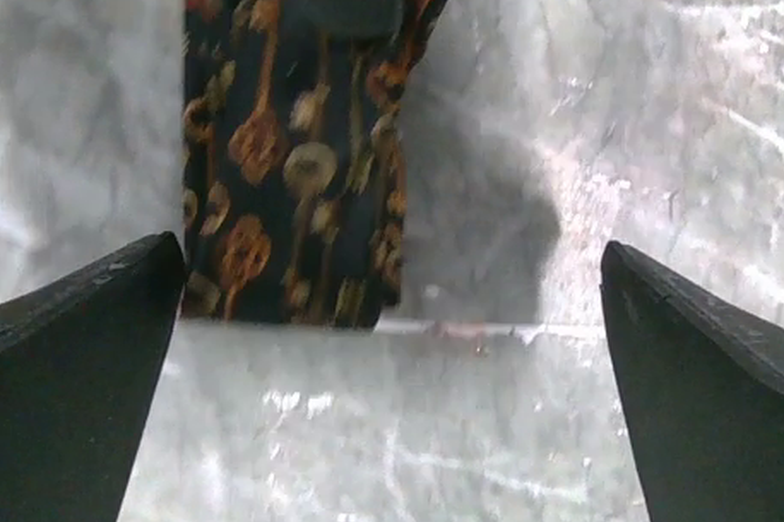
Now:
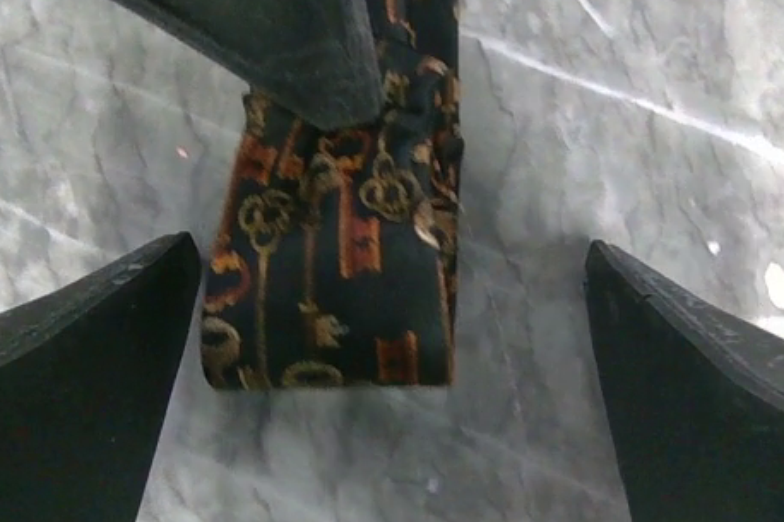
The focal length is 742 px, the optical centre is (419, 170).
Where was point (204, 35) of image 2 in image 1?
moved
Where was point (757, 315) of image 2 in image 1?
[704, 2]
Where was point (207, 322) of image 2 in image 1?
moved
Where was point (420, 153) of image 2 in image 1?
moved
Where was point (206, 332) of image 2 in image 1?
moved
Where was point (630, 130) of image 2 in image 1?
out of view
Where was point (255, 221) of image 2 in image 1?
moved
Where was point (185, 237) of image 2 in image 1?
on the gripper
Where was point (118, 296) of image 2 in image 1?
on the gripper
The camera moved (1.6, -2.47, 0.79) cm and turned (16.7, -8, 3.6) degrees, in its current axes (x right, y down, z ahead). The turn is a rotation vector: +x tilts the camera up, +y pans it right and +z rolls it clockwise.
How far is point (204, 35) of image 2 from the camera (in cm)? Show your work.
In image 1: it moved, so can't triangulate
Estimated depth ≈ 12.1 cm
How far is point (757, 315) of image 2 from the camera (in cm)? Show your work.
In image 1: (704, 2)
Lens distortion: small
Without the rotation = (704, 2) rotated by (-16.7, 8, -3.6) degrees = (816, 196)
Disparity in y = 196 - 315 = -119 px
Pixels from centre = 196 - 170 = 26 px
Depth = (focal length · move down - pixels from centre · move ahead) / disparity = (742 · (-2.47) - 26 · 0.79) / (-119) = (-1832.74 - 20.54) / (-119) = -1853.28 / (-119) = 15.6 cm
